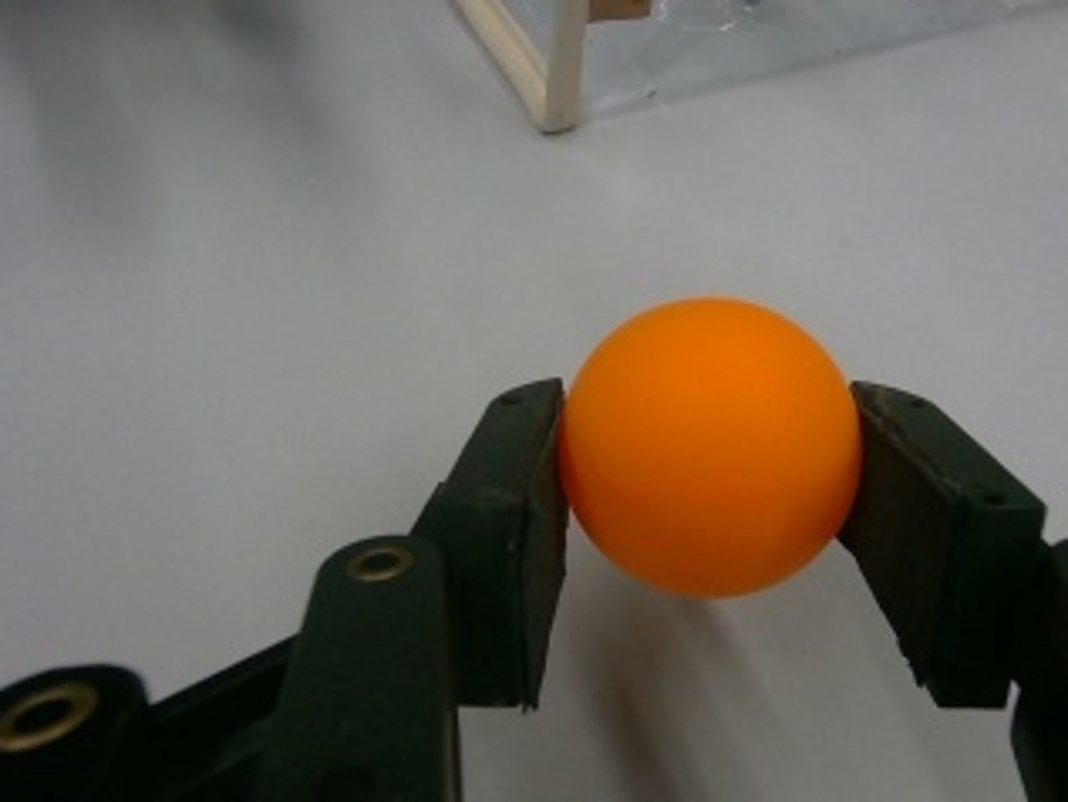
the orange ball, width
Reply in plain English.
The orange ball: about 3.2 cm.
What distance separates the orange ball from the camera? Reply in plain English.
Roughly 7.1 cm.
